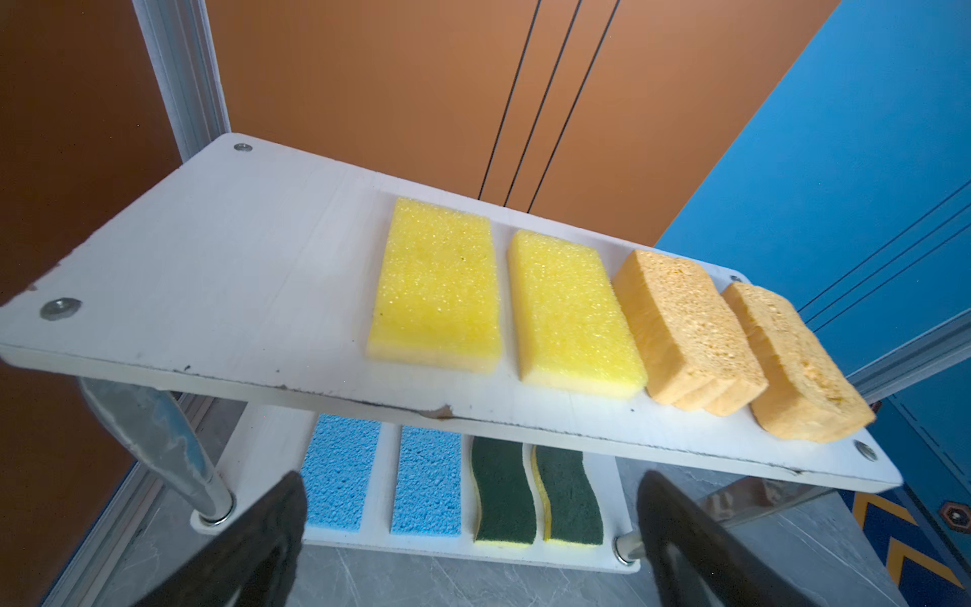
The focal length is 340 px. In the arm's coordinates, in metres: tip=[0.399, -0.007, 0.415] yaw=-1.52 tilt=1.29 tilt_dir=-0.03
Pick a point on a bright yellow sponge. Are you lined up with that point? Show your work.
Bright yellow sponge: at (436, 304)
Going straight down, the gripper lands at: (431, 545)
Gap right in the picture ≈ -0.010 m
Gap up in the picture ≈ 0.098 m
Picture right, in the arm's axes = (cos(yaw), sin(yaw)) = (cos(-1.52), sin(-1.52)) = (0.051, -0.999)
Picture up, in the arm's axes = (-sin(yaw), cos(yaw)) = (0.999, 0.051)
Move = gap right × picture right + gap up × picture up = -0.010 × (0.051, -0.999) + 0.098 × (0.999, 0.051) = (0.097, 0.015) m
Target = tip + move = (0.399, -0.007) + (0.097, 0.015) = (0.496, 0.008) m
Distance to move = √(0.097² + 0.015²) = 0.098 m
Lined up (within 0.02 m)? 0.098 ≥ 0.02, so no
